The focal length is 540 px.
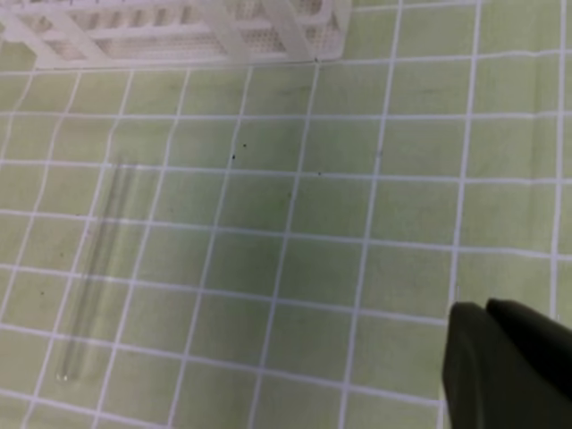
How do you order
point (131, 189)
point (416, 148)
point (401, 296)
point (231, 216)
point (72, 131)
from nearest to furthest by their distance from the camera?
point (401, 296), point (416, 148), point (231, 216), point (131, 189), point (72, 131)

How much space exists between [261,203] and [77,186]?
139 mm

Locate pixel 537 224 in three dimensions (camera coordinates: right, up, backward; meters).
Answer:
(0.132, 0.003, -0.278)

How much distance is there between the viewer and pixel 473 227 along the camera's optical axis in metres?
0.287

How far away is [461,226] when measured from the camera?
289mm

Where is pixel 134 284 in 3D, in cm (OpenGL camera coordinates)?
(-8.9, -3.4, -34.0)

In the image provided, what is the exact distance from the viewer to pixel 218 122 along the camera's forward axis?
360 millimetres

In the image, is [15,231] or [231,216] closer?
[231,216]

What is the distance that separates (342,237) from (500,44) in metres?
0.144

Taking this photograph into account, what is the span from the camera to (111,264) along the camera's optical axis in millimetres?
351

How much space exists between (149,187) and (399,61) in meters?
0.178

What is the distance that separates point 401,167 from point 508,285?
0.281ft

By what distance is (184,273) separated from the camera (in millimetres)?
332

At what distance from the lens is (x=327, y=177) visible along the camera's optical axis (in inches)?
12.71

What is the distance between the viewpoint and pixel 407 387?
27.2 centimetres

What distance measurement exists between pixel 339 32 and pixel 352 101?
0.156 feet

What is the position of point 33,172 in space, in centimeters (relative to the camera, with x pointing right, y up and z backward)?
(-17.6, 4.1, -39.8)

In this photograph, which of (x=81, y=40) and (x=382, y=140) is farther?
(x=81, y=40)

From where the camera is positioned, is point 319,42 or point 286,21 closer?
point 286,21

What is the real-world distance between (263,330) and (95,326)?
0.362 ft

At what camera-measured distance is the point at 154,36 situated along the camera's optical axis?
0.367 m

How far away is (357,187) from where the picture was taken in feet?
1.033

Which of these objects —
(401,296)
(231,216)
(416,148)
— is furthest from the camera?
(231,216)
